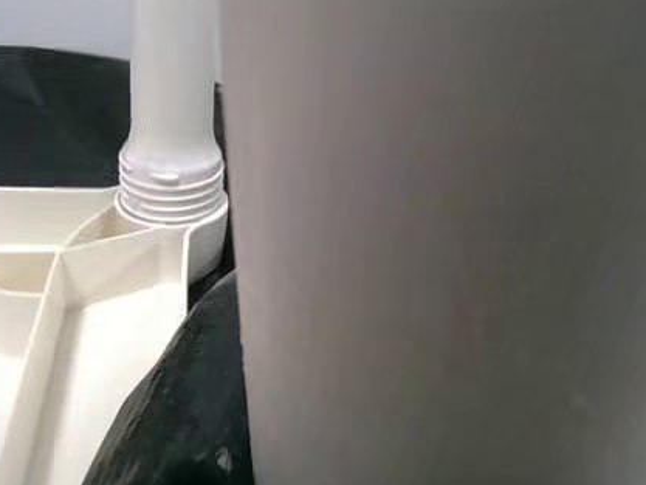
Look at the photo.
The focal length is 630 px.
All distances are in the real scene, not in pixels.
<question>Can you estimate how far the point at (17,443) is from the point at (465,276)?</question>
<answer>~21.4 centimetres.</answer>
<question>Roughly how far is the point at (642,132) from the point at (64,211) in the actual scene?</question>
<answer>~29.9 centimetres.</answer>
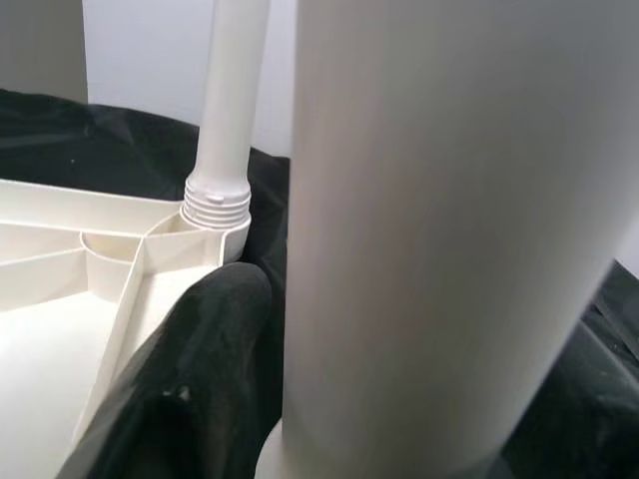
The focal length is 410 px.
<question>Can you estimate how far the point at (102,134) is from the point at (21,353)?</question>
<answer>~34.1 centimetres.</answer>
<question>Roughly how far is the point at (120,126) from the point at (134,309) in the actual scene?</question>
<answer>~33.9 centimetres.</answer>
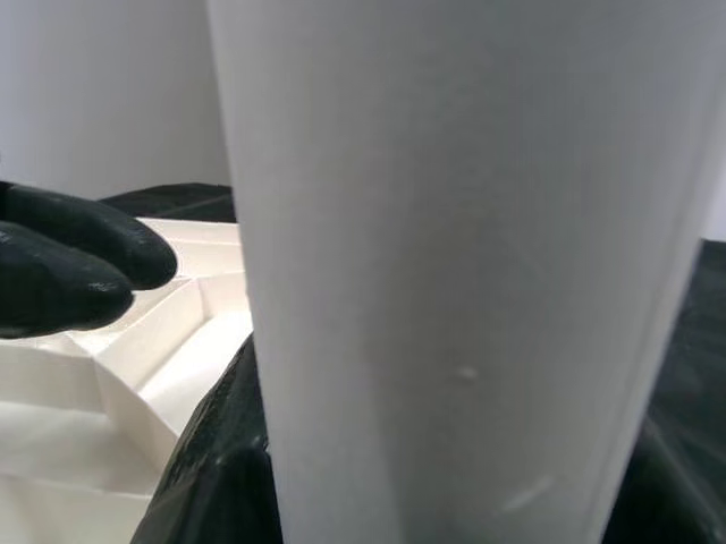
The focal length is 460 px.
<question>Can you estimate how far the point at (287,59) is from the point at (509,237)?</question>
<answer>~2.7 centimetres.</answer>
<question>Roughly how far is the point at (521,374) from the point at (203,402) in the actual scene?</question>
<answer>~4.3 centimetres.</answer>
